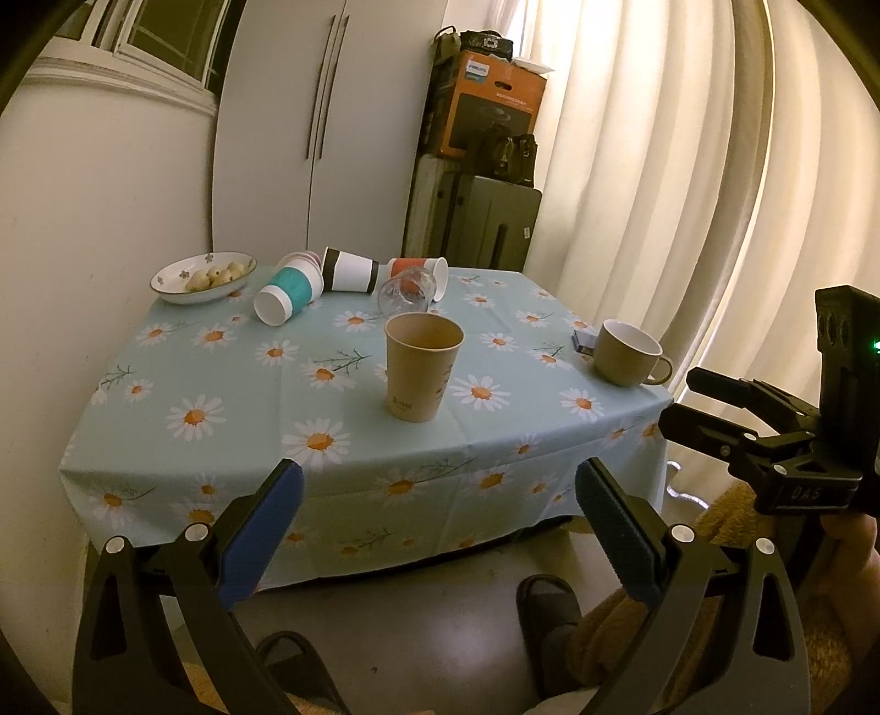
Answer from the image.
**In a horizontally flipped print of this photo, which half, right or left, should you tell a friend to check for the teal-banded white paper cup located at (297, 284)?
[A] right [B] left**
[A]

**A robot must accept the correct claim about distance to the camera. Which does it accept: the tan cup located at (419, 366) is nearer or the teal-banded white paper cup located at (297, 284) is nearer?
[A] the teal-banded white paper cup is nearer [B] the tan cup is nearer**
[B]

**If a photographer sorted just the teal-banded white paper cup located at (297, 284) and the tan cup located at (419, 366) into near and far layers, would the teal-banded white paper cup located at (297, 284) go in the background or the foreground?
[A] the foreground [B] the background**
[B]

**Taking min over x of the image's centre point and the teal-banded white paper cup located at (297, 284), which would be picked, the centre or the object?
[A] the centre [B] the object**
[B]

